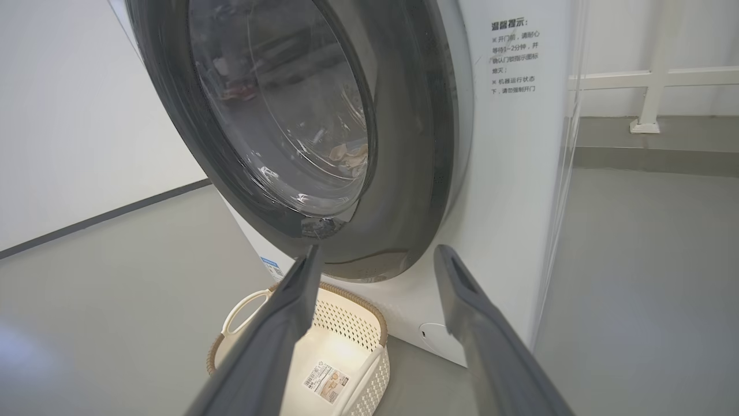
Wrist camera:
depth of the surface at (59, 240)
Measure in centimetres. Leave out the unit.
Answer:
138
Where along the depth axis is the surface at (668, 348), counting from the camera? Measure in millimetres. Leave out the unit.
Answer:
394
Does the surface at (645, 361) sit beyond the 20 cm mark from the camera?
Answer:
yep
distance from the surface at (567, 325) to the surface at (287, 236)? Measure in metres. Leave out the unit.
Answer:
0.48
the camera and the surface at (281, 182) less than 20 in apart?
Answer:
yep
